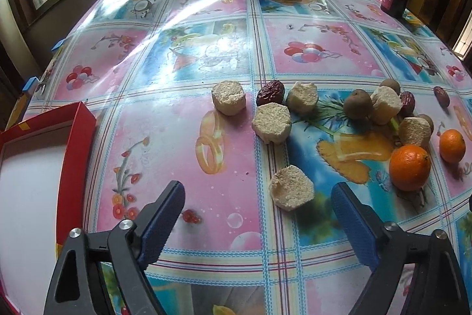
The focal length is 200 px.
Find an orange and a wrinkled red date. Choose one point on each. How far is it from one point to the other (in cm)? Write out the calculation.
Orange: pixel (409, 166), depth ≈ 10.6 cm
Wrinkled red date: pixel (272, 93), depth ≈ 15.2 cm
Gap across the image ≈ 10.6 cm
Depth gap = 15.2 − 10.6 = 4.6 cm
Total distance = √(gap across the image² + depth gap²) = √(10.6² + 4.6²) = 11.6 cm
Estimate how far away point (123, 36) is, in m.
0.223
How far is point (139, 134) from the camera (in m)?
0.149
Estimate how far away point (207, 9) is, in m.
0.276
